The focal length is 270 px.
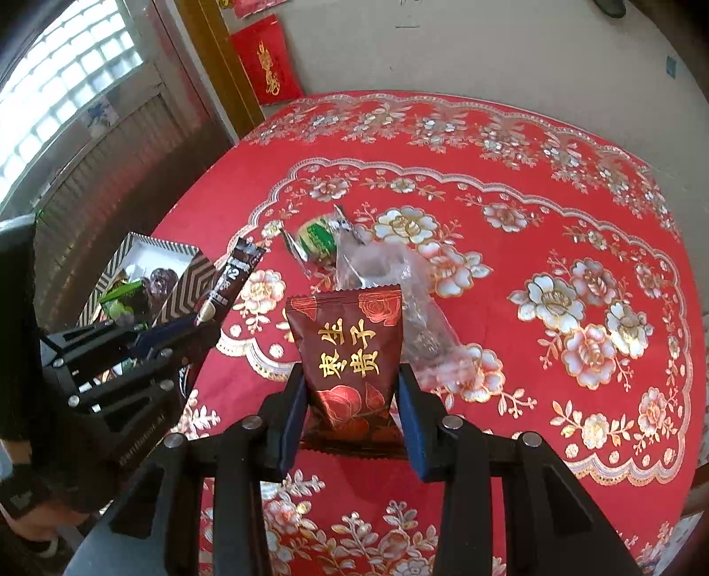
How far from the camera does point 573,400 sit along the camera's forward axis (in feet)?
0.480

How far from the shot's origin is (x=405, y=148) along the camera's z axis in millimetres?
327

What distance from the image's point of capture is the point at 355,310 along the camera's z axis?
11.8cm

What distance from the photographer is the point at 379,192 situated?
288 millimetres

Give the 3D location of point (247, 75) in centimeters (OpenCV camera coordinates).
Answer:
(-29.1, -62.1, 52.6)

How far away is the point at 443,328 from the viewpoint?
180 millimetres

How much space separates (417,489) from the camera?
14.7cm

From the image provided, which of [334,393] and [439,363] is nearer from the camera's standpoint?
[334,393]

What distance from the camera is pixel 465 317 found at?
200mm

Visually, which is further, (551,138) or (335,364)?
(551,138)

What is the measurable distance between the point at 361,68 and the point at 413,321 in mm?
584

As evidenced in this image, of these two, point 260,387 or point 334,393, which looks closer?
point 334,393

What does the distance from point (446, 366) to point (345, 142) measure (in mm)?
343

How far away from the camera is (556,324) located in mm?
178

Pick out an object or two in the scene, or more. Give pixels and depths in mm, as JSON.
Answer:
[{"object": "stick", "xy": [231, 284], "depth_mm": 168}, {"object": "dark red date snack packet", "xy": [350, 350], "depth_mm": 111}]

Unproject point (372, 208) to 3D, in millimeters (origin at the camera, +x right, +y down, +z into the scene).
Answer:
(22, -95, 277)

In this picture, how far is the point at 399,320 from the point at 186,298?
23.4cm

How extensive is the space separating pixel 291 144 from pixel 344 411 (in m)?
0.433
